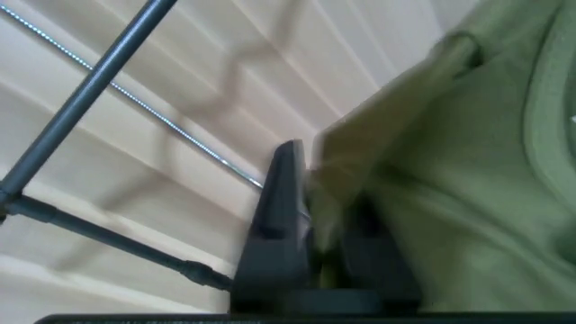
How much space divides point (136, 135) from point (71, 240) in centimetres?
27.4

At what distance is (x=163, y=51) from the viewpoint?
56.6cm

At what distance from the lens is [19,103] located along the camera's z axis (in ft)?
1.687

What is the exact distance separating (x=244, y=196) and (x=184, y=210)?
0.153 metres

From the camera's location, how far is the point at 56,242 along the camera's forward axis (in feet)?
2.010

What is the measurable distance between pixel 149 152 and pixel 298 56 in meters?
0.395

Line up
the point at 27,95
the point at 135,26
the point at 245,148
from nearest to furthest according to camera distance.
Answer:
the point at 135,26, the point at 27,95, the point at 245,148

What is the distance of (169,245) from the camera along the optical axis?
71.8cm

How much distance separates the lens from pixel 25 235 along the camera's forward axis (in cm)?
57.9

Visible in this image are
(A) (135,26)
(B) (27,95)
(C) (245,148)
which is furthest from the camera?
(C) (245,148)

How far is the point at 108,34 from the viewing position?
51.6cm

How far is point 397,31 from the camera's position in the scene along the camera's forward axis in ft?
2.505

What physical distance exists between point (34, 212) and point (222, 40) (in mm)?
425

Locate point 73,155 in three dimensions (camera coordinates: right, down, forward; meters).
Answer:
(-0.409, -0.012, 0.566)

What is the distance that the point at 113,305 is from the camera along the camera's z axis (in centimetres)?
77.8

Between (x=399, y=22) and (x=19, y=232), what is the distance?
96.4 centimetres

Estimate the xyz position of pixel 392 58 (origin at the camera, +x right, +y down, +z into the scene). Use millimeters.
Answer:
(287, -276, 797)

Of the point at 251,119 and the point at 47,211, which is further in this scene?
the point at 251,119

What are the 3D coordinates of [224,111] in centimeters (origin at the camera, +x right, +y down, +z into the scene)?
(-13.9, -11.4, 67.1)

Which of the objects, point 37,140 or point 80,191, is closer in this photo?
point 37,140

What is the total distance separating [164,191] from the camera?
69.5 cm

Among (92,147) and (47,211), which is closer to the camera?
(47,211)

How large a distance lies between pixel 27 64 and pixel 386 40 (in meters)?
0.756
